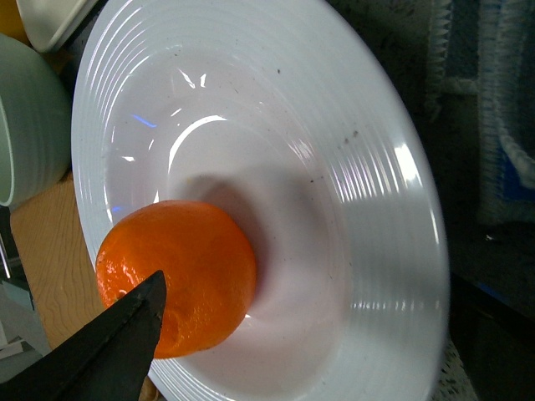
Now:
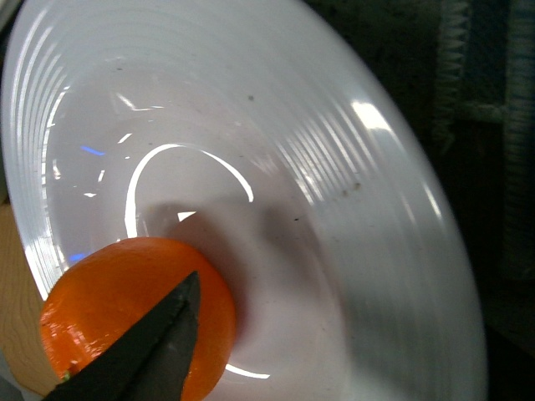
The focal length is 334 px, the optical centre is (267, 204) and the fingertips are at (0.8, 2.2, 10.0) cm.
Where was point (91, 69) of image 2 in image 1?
[154, 56]
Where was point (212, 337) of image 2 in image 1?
[236, 280]
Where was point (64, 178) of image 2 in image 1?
[119, 148]
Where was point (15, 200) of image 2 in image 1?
[75, 166]
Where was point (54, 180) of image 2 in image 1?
[111, 150]
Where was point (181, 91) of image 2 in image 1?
[225, 70]
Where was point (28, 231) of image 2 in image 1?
[84, 195]
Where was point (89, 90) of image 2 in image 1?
[149, 74]
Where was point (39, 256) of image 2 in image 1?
[92, 219]
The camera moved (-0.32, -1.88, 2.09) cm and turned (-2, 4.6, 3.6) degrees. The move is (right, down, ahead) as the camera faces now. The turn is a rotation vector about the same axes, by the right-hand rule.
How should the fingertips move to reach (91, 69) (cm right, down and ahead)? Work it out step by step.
Same point in image 1: (154, 56)
Lens distortion: small
Without the rotation = (154, 56) rotated by (2, -4.6, -3.6) degrees = (111, 45)
Disparity in y = 45 - 69 = -24 px
Pixels from centre = 45 - 204 = -159 px
Depth = (focal length × move down - pixels from centre × move ahead) / disparity = (334 × (-1.88) - (-159) × 2.09) / (-24) = (-627.92 - (-332.31)) / (-24) = -295.61 / (-24) = 12.3 cm
Right of the camera = (x - centre x) × depth / focal length = (91 - 267) × 12.3 / 334 = -6.5 cm
Down from the camera = (y - centre y) × depth / focal length = (69 - 204) × 12.3 / 334 = -5.0 cm
Offset = (right, down, depth) - fingertips = (-6.5, -5.0, 12.3) - (0.8, 2.2, 10.0) = (-7.3, -7.2, 2.3) cm
Between the fingers? no
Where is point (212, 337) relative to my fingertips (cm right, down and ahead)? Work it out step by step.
Same point in image 1: (236, 280)
Lens distortion: small
Without the rotation = (236, 280) rotated by (2, -4.6, -3.6) degrees = (214, 271)
Disparity in y = 271 - 337 = -66 px
Pixels from centre = 271 - 204 = 67 px
Depth = (focal length × move down - pixels from centre × move ahead) / disparity = (334 × (-1.88) - 67 × 2.09) / (-66) = (-627.92 - 140.03) / (-66) = -767.95 / (-66) = 11.6 cm
Right of the camera = (x - centre x) × depth / focal length = (212 - 267) × 11.6 / 334 = -1.9 cm
Down from the camera = (y - centre y) × depth / focal length = (337 - 204) × 11.6 / 334 = 4.6 cm
Offset = (right, down, depth) - fingertips = (-1.9, 4.6, 11.6) - (0.8, 2.2, 10.0) = (-2.7, 2.4, 1.6) cm
Between the fingers? no
